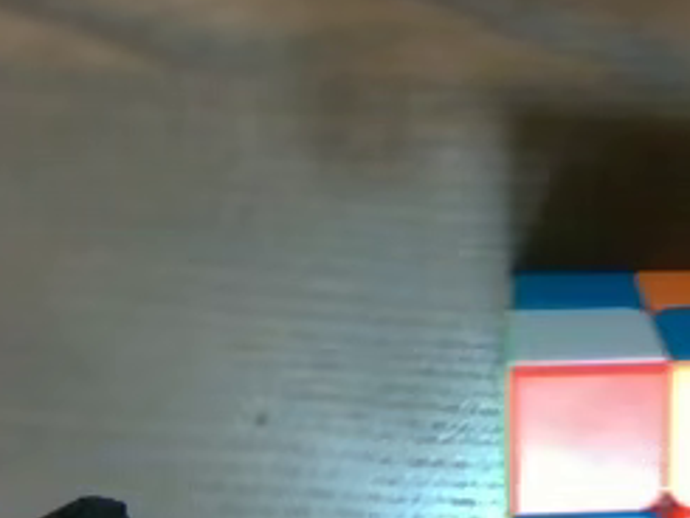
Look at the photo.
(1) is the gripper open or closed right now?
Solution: Can't tell from this view.
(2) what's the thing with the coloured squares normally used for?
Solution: It looks like a puzzle cube, which people twist to match up the colours for fun.
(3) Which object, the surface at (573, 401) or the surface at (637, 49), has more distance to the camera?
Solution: The surface at (637, 49)
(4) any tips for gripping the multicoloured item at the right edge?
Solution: Move the camera right to get it fully in view first, then grip it squarely on opposite flat faces so its layers don't twist.
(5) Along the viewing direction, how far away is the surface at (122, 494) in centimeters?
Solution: Approximately 20.7 cm
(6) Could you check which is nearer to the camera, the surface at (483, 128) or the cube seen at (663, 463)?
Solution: The cube seen at (663, 463)
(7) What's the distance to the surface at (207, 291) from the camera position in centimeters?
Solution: Approximately 19.3 cm
